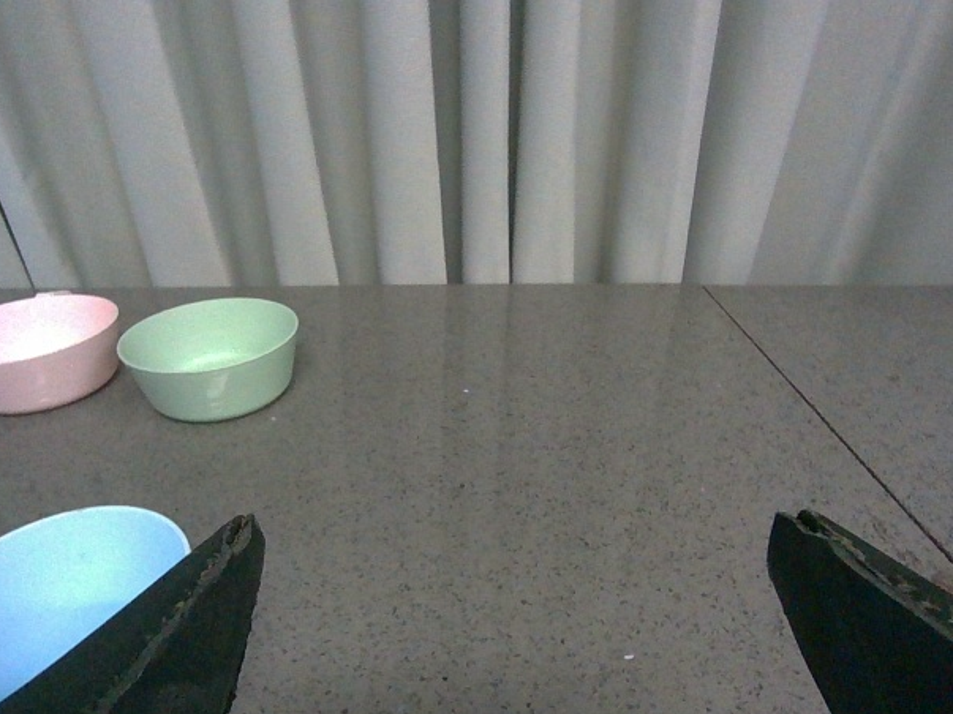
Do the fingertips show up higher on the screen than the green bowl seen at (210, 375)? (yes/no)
No.

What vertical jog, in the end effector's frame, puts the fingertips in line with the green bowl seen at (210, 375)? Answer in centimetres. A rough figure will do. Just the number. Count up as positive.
-11

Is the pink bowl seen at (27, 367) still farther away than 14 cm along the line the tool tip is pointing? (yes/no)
Yes.

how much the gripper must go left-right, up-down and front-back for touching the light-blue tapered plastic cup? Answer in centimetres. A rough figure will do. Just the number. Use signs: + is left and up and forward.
[15, -10, 7]

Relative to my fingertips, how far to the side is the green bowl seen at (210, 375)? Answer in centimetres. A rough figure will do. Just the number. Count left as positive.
15

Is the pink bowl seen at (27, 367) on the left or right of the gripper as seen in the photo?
left

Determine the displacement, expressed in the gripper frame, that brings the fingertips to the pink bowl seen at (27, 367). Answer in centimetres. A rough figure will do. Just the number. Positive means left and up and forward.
[27, -12, 27]

